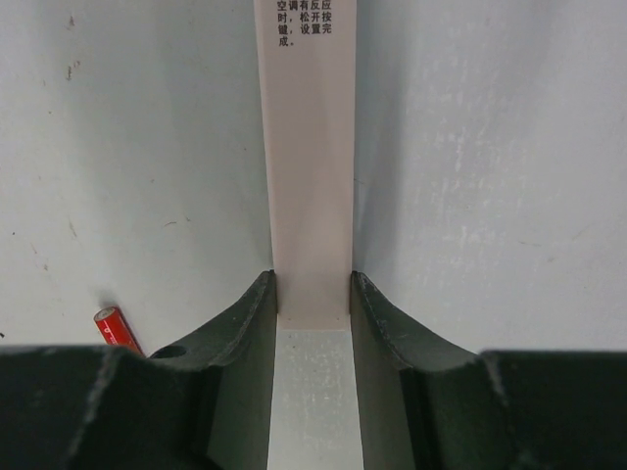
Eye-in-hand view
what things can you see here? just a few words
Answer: a pale strip with printed text, a red cylinder, black gripper fingers, a grey surface
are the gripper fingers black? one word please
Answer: yes
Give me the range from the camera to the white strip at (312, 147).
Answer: 0.121 m
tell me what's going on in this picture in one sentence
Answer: a black gripper has its two fingers on either side of the end of a long pale strip with chinese text, on a scuffed grey surface with a small red cylinder nearby.
